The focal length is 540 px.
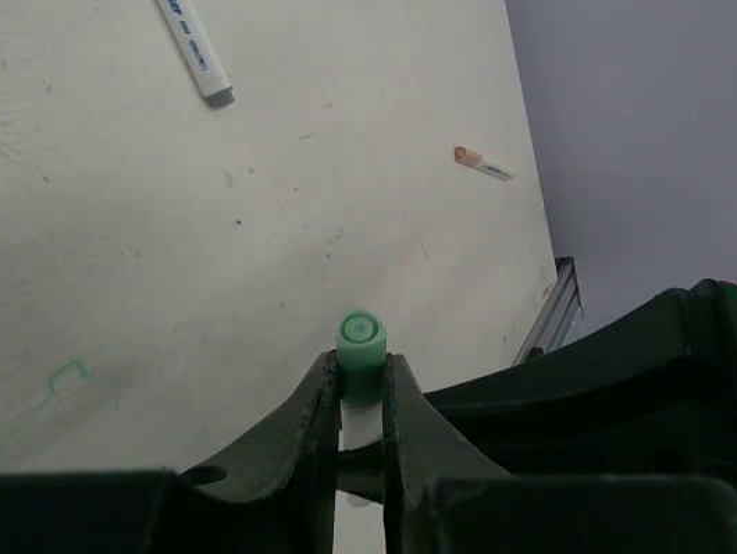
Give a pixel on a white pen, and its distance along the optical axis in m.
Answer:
[177, 13], 0.227 m

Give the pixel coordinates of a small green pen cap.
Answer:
[360, 345]

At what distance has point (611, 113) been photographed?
61.3 centimetres

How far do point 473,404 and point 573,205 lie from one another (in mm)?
584

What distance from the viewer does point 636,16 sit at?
0.560m

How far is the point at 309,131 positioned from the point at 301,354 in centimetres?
12.1

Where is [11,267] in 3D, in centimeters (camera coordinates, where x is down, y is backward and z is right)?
(-0.3, -17.7, -11.4)

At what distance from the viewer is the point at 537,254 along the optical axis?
62.2cm

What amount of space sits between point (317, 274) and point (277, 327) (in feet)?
0.136

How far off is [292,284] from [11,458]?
14.1cm

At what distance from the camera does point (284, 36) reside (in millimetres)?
286

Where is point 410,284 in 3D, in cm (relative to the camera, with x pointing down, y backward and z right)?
(0.5, -38.2, 3.0)

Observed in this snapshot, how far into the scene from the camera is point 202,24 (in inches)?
9.55

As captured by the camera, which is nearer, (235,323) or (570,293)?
(235,323)

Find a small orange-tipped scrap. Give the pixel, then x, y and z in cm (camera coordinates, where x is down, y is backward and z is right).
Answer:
(481,163), at (-10.2, -48.4, 10.2)

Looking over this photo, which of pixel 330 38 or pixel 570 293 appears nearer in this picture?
pixel 330 38

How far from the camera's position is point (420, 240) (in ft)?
1.301

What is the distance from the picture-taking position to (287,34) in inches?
11.36

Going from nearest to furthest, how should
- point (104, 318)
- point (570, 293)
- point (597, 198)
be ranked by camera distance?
point (104, 318) → point (597, 198) → point (570, 293)

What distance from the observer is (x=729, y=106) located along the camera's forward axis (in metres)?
0.552
